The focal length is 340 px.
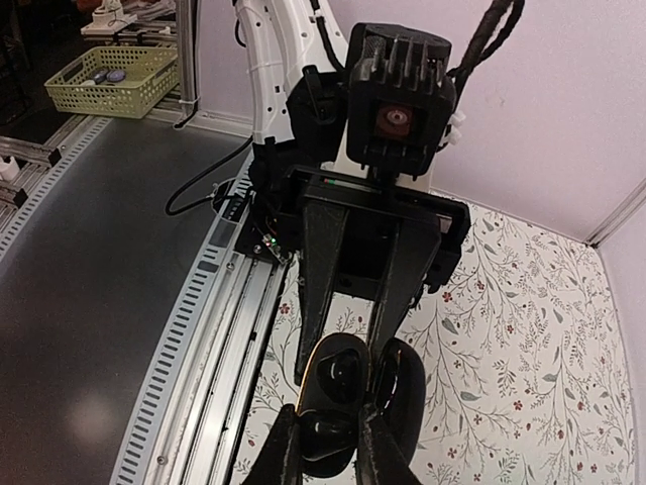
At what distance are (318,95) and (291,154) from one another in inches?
6.26

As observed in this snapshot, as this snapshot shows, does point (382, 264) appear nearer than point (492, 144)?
Yes

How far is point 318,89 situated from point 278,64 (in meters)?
0.14

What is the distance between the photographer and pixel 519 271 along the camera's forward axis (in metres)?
0.57

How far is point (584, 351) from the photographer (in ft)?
1.61

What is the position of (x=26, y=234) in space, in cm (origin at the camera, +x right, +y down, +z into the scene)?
(-49.5, -0.9, 42.4)

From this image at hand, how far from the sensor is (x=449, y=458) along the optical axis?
1.195 feet

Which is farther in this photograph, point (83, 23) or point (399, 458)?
point (83, 23)

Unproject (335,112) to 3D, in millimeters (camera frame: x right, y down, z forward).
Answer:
(9, -99, 256)

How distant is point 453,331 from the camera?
47.6 centimetres

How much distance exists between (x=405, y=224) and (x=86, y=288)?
17.99 inches

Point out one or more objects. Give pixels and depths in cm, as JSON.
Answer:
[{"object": "green basket", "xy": [112, 76], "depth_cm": 69.0}, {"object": "earbud", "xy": [328, 440], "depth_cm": 8.0}, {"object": "case", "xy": [338, 379], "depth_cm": 10.5}, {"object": "aluminium rail", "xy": [217, 334], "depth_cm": 41.2}]

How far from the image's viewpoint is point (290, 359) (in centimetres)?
41.4

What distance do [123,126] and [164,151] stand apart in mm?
139

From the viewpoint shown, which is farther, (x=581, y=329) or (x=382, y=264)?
(x=581, y=329)

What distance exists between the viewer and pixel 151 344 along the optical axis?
15.19 inches

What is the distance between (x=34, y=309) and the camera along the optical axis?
14.36 inches

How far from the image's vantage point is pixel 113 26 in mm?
823
